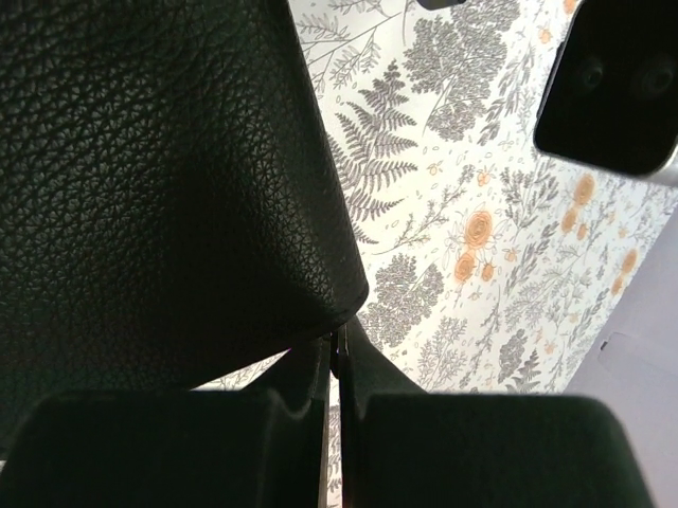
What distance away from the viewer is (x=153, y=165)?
0.086 metres

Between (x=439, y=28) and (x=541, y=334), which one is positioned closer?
(x=439, y=28)

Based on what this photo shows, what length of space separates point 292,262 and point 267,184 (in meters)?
0.020

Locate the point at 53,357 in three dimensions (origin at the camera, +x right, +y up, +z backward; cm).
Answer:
(-6.5, -2.3, -9.4)

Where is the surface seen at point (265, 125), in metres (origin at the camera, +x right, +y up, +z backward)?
(-0.016, 0.029, -0.090)

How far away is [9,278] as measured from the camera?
3.38 inches

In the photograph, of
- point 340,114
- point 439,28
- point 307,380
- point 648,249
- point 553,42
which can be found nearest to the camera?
point 307,380

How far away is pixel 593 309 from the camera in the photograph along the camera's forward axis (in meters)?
0.603

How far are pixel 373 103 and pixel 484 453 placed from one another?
31.5 centimetres

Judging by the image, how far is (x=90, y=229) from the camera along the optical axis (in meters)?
0.087

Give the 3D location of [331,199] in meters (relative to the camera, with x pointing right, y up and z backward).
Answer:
(-0.002, 0.015, -0.104)

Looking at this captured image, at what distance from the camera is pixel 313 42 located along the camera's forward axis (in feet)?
0.914

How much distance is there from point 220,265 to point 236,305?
0.011m

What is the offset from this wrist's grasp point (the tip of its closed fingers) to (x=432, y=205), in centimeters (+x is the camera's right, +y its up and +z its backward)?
(8.6, 6.7, -23.0)

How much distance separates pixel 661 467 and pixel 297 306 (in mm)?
651

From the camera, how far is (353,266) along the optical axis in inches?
4.51

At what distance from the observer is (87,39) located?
7.5cm

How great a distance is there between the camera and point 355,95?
0.307 metres

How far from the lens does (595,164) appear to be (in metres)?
0.105

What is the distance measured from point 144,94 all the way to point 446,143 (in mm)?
321

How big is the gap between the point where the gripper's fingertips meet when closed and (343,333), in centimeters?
3.9

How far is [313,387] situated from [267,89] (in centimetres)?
6.2

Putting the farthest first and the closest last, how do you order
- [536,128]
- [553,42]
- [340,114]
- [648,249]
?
1. [648,249]
2. [553,42]
3. [340,114]
4. [536,128]

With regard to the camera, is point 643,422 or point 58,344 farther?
point 643,422

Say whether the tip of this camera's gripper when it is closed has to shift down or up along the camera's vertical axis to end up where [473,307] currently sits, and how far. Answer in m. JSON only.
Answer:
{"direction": "down", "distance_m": 0.034}

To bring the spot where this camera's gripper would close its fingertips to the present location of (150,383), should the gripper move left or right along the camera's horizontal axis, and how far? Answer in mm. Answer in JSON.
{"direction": "left", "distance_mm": 45}

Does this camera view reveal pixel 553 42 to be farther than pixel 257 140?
Yes
